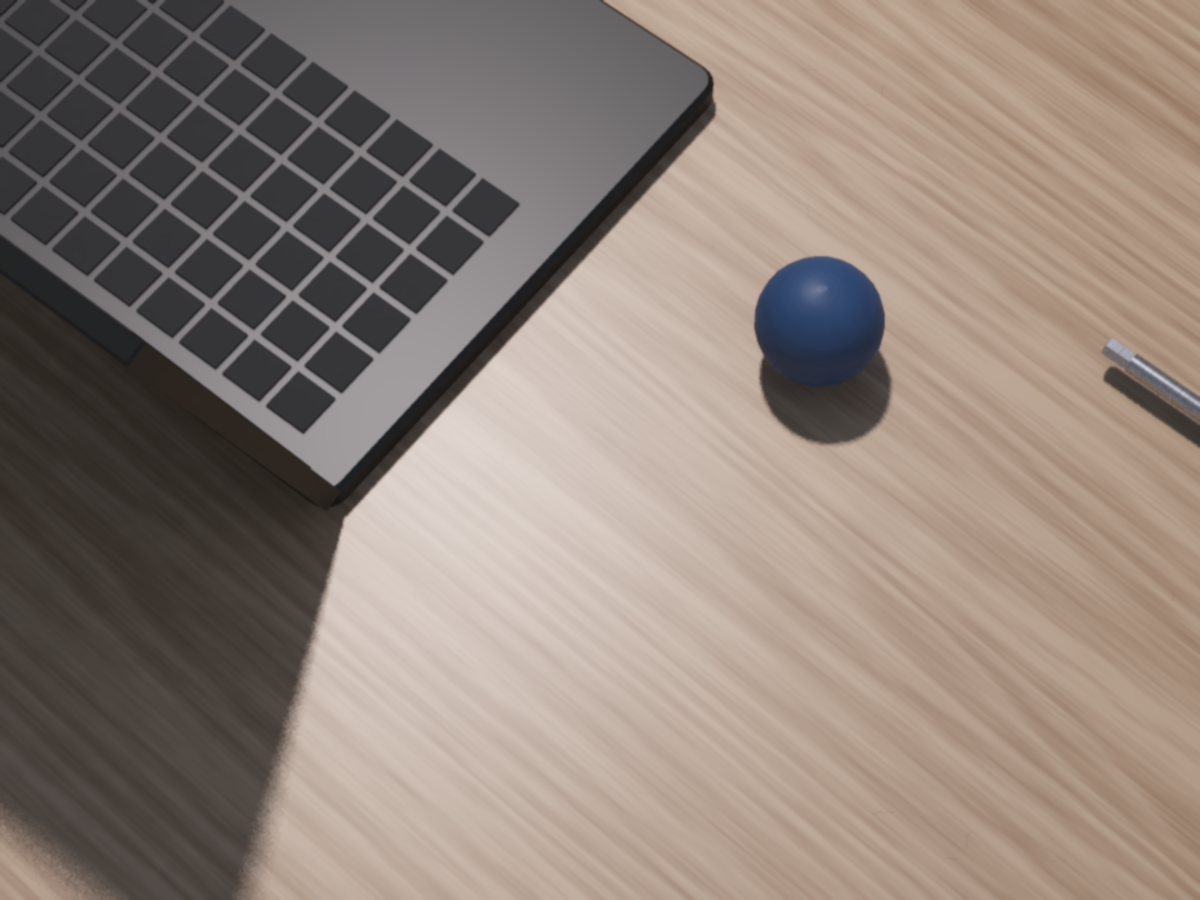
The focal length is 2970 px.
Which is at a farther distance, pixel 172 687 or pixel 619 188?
pixel 619 188

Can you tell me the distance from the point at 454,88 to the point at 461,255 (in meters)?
0.067

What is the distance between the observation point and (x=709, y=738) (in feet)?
3.046

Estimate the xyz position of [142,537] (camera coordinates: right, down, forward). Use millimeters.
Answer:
(-148, 28, 959)

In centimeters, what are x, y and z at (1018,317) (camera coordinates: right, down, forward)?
(14.0, -4.4, 99.7)

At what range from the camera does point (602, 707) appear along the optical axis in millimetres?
933

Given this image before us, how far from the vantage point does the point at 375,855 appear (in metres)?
0.911

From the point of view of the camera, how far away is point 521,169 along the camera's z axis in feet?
3.310

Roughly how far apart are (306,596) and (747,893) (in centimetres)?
17.0

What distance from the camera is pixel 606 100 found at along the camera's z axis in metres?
1.022

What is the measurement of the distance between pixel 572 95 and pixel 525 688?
0.216m

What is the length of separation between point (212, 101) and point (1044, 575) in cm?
32.5

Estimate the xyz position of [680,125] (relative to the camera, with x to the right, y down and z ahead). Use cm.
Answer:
(2.8, -11.1, 101.9)

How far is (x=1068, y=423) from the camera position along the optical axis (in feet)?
3.213

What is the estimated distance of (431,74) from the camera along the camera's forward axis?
3.367ft

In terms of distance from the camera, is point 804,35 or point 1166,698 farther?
point 804,35

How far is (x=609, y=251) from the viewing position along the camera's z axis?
1008 millimetres

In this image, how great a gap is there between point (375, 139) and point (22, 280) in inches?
9.85

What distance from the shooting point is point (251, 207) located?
1.000 m

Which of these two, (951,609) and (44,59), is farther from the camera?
(44,59)

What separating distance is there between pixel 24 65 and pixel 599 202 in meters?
0.206
